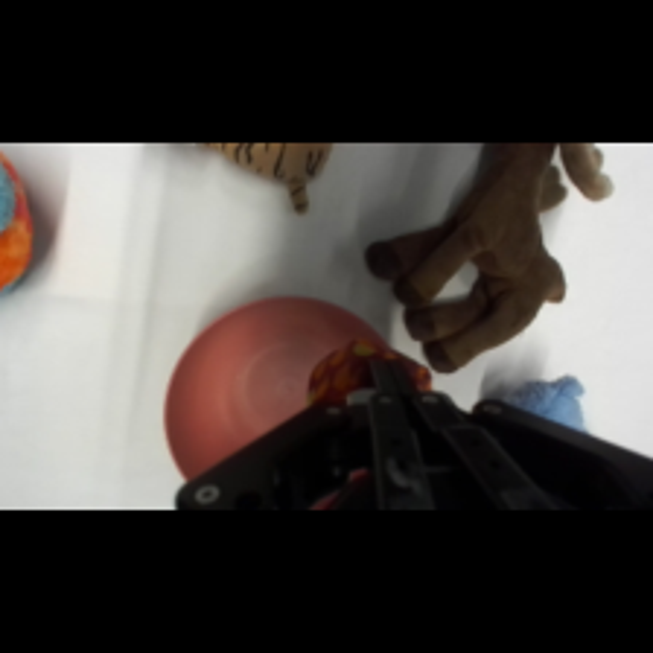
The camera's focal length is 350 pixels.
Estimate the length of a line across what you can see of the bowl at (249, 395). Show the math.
Actual size ≈ 15.1 cm
Edges: (167, 425), (342, 309)
Size in pixels = √((342 − 167)² + (425 − 309)²) = 210 px
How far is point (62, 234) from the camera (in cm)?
27.9
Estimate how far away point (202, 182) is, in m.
0.28
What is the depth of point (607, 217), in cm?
31.1
